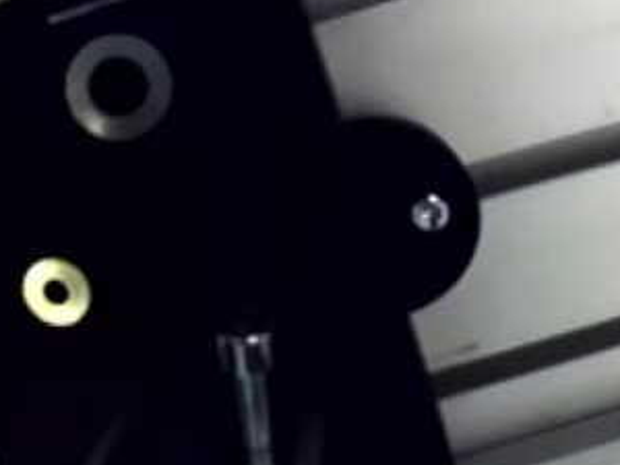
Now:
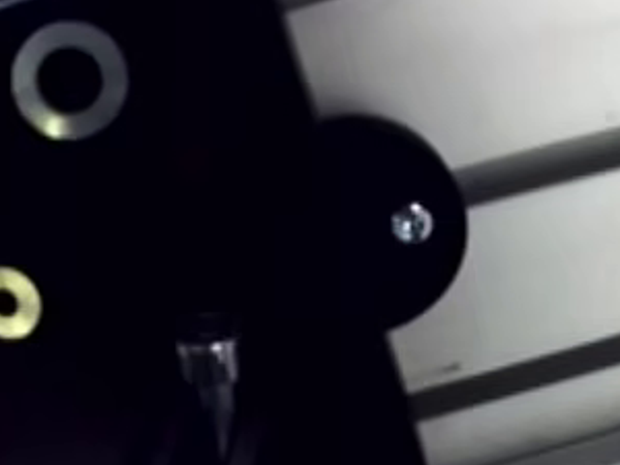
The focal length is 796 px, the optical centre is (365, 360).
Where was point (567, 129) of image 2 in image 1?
[570, 125]
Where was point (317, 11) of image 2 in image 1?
[344, 22]
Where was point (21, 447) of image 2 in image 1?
[70, 427]
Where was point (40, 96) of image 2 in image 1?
[91, 101]
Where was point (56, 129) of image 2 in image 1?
[106, 130]
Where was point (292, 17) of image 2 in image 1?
[320, 28]
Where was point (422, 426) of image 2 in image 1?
[443, 404]
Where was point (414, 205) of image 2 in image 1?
[431, 196]
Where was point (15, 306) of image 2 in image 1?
[66, 295]
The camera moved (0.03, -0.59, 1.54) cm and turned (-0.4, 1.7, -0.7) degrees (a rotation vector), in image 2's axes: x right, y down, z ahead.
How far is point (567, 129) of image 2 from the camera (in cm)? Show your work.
Same point in image 1: (570, 125)
Lens distortion: too large to triangulate
Depth ≈ 15.4 cm
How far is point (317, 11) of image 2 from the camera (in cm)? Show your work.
Same point in image 1: (344, 22)
Lens distortion: too large to triangulate
Depth ≈ 13.9 cm
